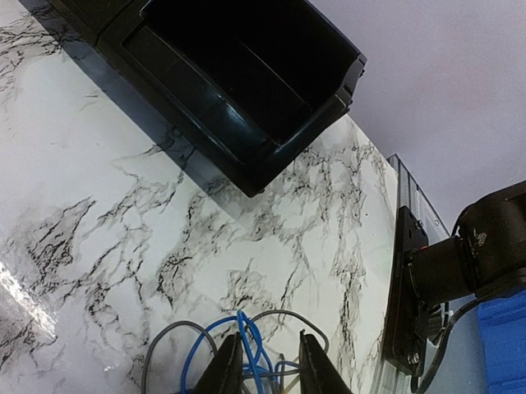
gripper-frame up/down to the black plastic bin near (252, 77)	3.6 in up
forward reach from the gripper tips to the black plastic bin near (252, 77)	7.7 in
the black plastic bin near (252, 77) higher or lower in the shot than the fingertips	higher
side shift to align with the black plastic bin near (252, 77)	0.6 in to the left
